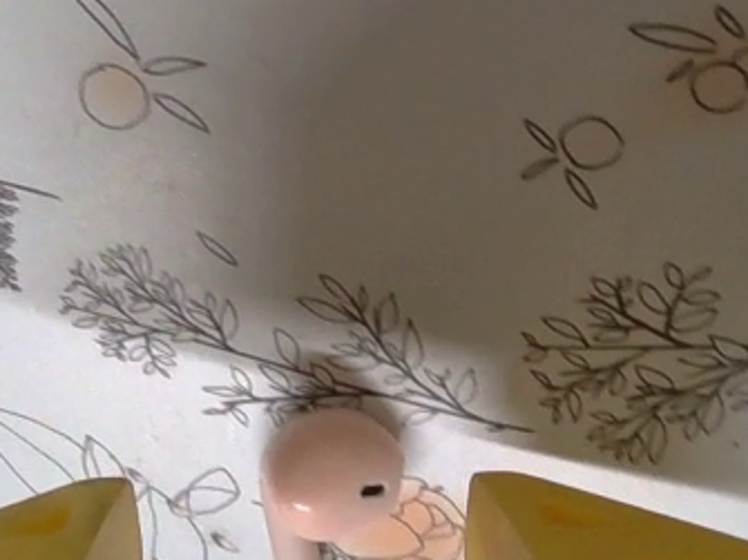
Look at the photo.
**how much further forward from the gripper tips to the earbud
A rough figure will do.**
The earbud is 9 millimeters ahead.

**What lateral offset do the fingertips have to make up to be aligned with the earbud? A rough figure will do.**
Around 4 millimeters right.

